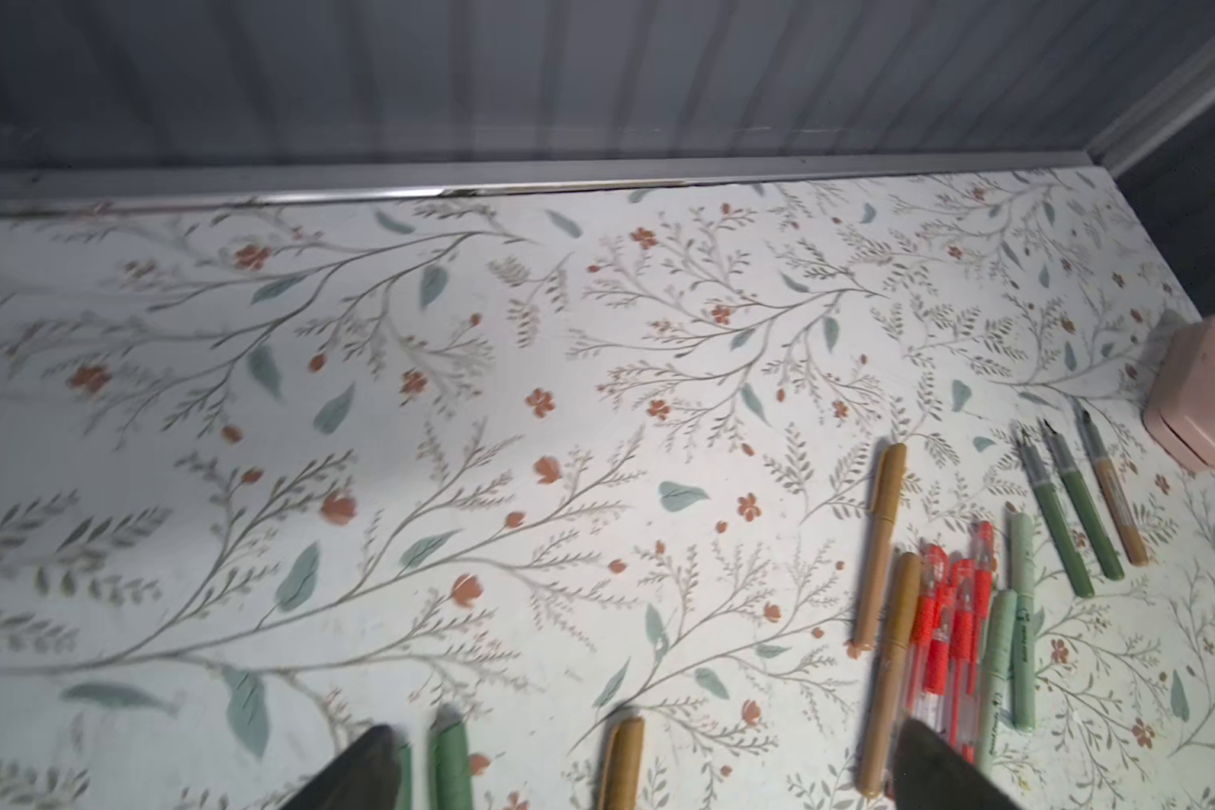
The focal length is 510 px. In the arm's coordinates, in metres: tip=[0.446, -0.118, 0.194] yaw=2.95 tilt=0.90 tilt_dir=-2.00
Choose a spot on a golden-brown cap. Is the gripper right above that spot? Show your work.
Golden-brown cap: at (620, 792)
Going straight down, the gripper lands at: (538, 712)
Gap right in the picture ≈ 0.039 m
Gap up in the picture ≈ -0.032 m
Picture right, in the arm's axes = (cos(yaw), sin(yaw)) = (cos(2.95), sin(2.95)) = (-0.982, 0.190)
Picture up, in the arm's axes = (-sin(yaw), cos(yaw)) = (-0.190, -0.982)
Move = gap right × picture right + gap up × picture up = 0.039 × (-0.982, 0.190) + (-0.032) × (-0.190, -0.982) = (-0.032, 0.039) m
Goal = tip + move = (0.446, -0.118) + (-0.032, 0.039) = (0.414, -0.079) m
Distance to move = √((-0.032)² + 0.039²) = 0.050 m
Lined up (within 0.02 m)? 0.050 ≥ 0.02, so no
